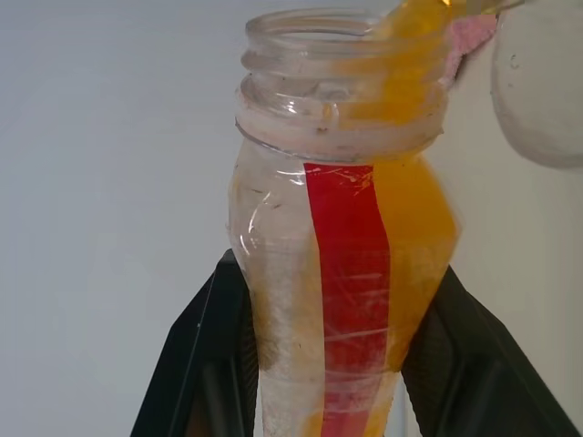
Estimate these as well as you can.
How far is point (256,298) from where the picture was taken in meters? ~0.069 m
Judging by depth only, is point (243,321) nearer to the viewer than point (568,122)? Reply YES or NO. YES
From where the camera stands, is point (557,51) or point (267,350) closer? point (267,350)
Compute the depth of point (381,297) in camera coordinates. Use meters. ~0.062 m
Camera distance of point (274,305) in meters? ~0.067 m
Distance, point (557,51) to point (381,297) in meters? ~0.350 m
